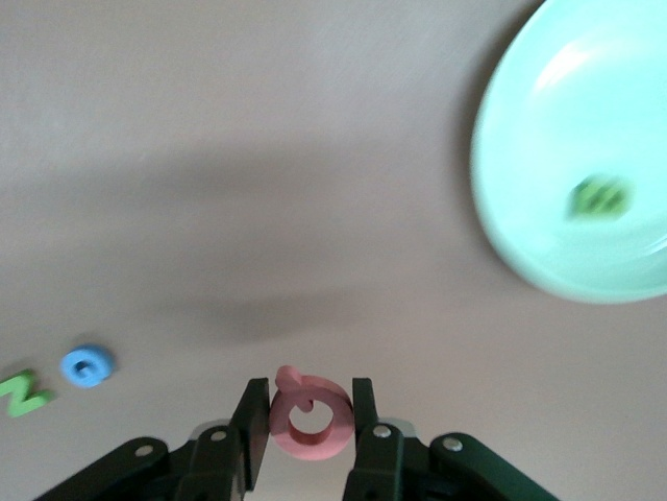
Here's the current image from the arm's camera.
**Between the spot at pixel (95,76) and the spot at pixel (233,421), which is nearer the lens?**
spot at pixel (233,421)

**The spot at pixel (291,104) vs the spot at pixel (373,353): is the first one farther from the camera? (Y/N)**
N

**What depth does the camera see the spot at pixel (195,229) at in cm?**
26.3

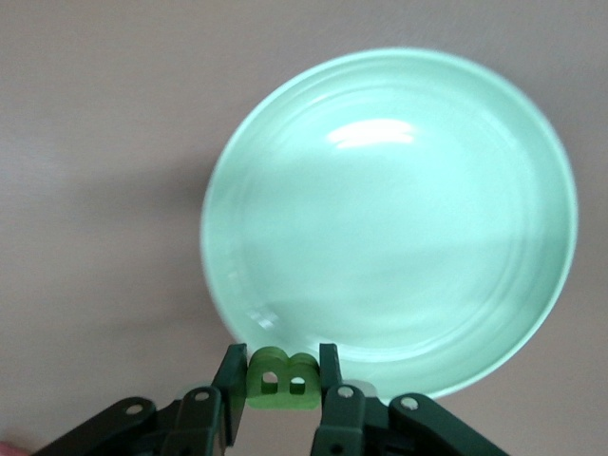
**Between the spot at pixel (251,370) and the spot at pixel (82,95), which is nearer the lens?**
spot at pixel (251,370)

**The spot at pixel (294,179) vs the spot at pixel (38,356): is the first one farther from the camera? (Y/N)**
N

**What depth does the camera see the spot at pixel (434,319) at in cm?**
22.6

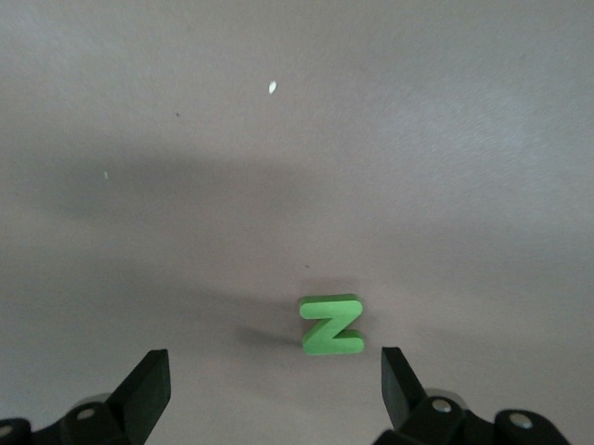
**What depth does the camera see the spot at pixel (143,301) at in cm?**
19.5

